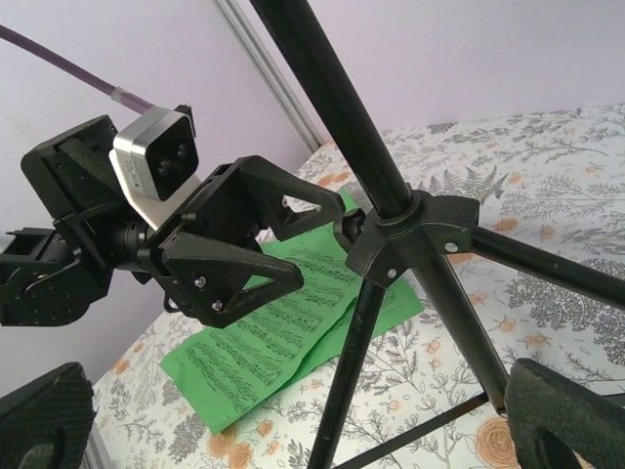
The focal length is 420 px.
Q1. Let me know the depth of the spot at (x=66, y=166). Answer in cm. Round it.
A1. 28 cm

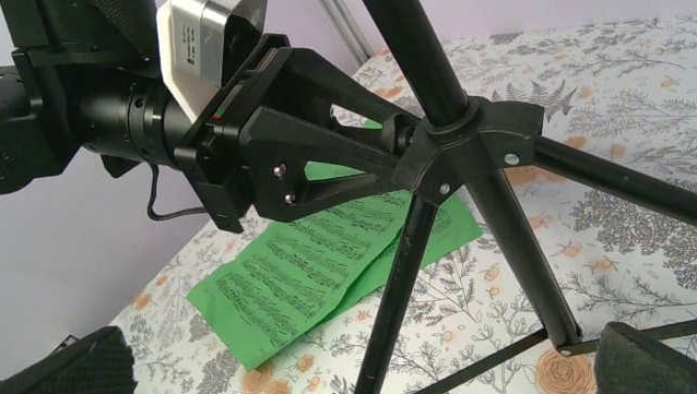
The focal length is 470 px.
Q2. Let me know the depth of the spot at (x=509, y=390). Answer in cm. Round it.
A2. 33 cm

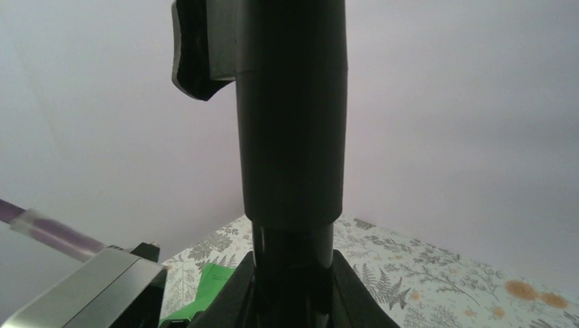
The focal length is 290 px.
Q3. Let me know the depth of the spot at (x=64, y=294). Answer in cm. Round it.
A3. 8 cm

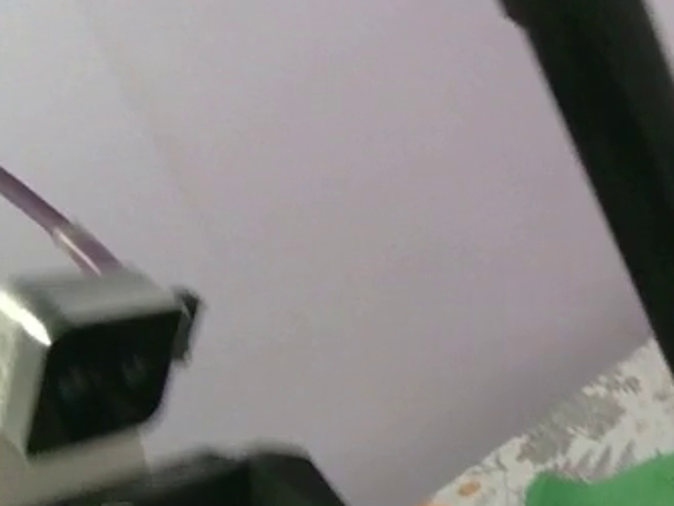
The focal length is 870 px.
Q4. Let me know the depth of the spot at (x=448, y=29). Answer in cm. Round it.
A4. 79 cm

